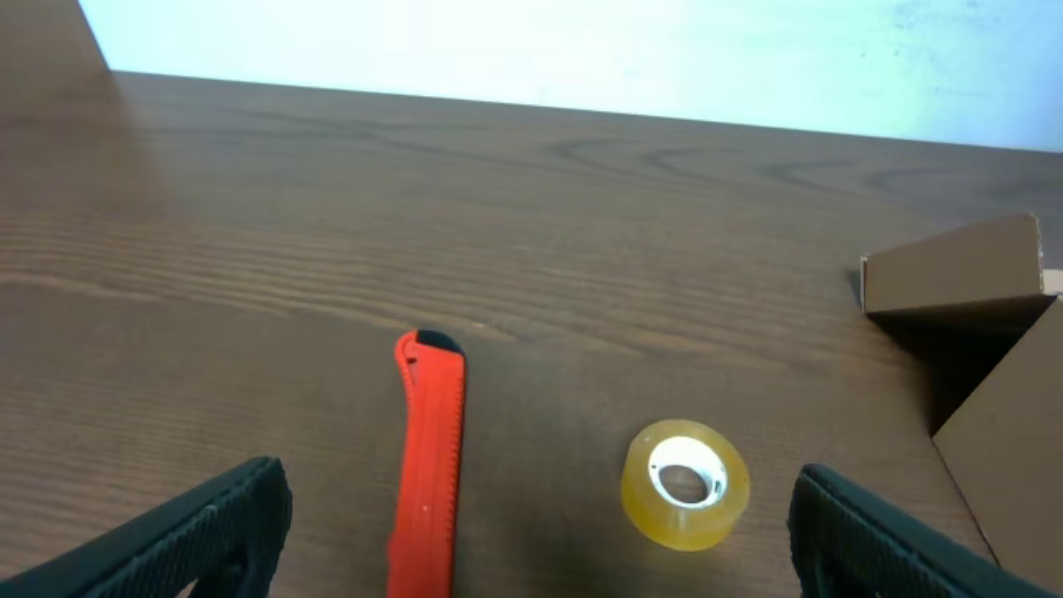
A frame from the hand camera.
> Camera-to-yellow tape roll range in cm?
22.3
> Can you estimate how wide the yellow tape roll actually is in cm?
5.2
